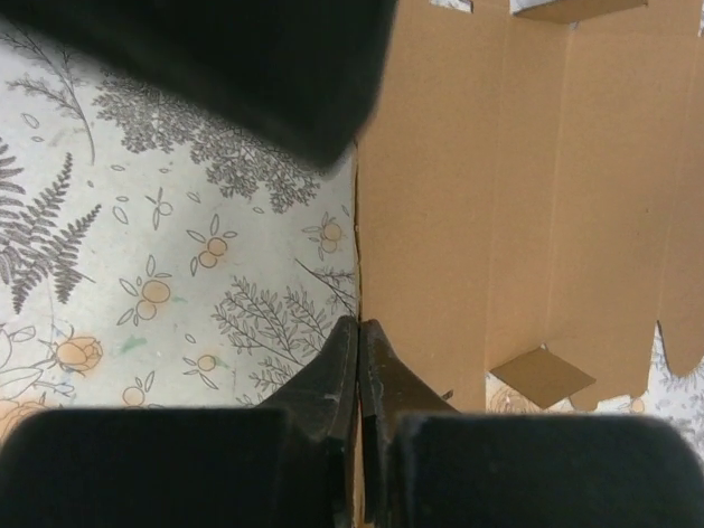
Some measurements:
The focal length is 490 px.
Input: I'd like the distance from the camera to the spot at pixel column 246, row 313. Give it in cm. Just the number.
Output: 24.9
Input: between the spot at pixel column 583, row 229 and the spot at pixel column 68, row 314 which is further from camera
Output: spot at pixel column 583, row 229
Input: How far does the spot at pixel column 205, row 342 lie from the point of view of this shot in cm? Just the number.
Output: 24.3
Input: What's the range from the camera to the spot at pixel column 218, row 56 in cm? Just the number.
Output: 4.5
